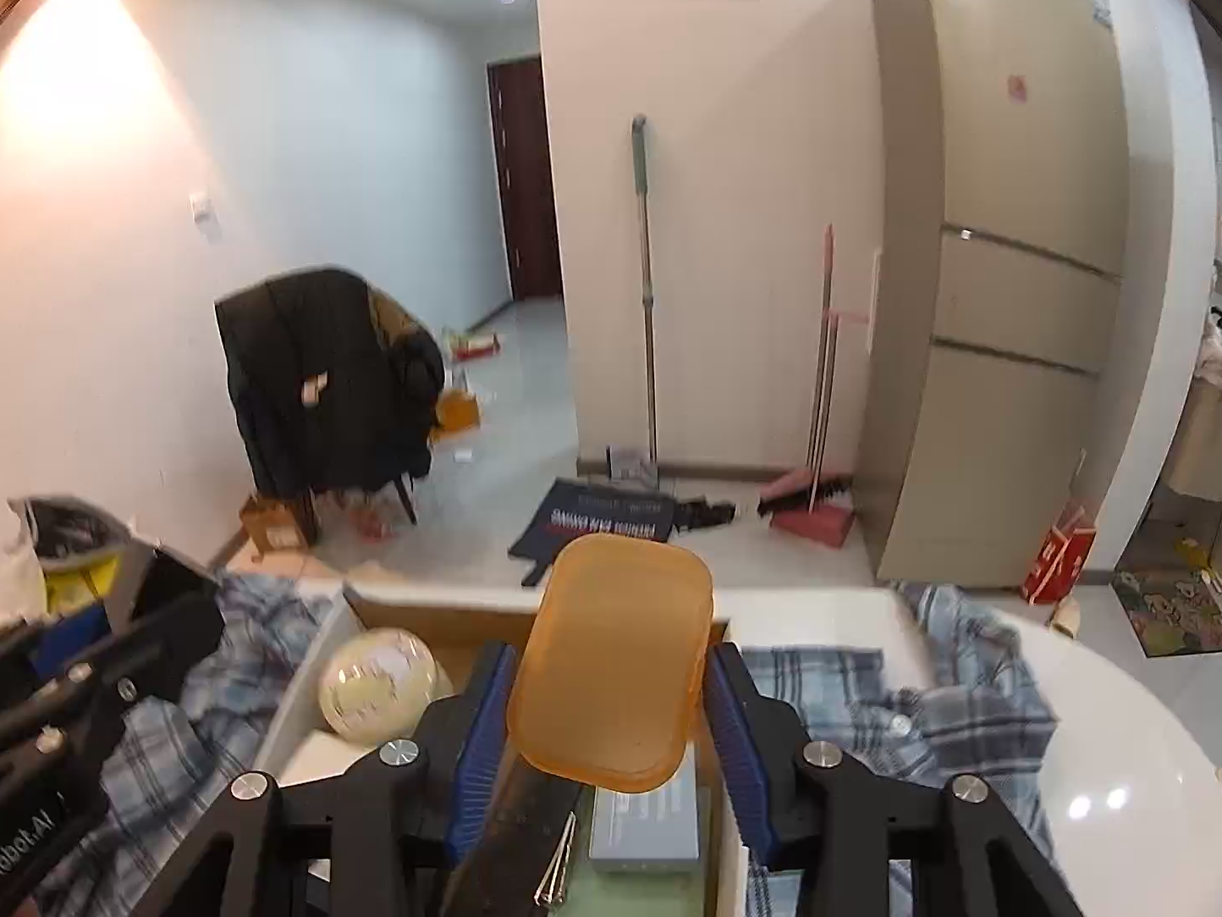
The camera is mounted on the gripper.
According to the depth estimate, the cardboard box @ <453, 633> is 30.5 centimetres from the camera.
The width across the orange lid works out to 4.0 centimetres.
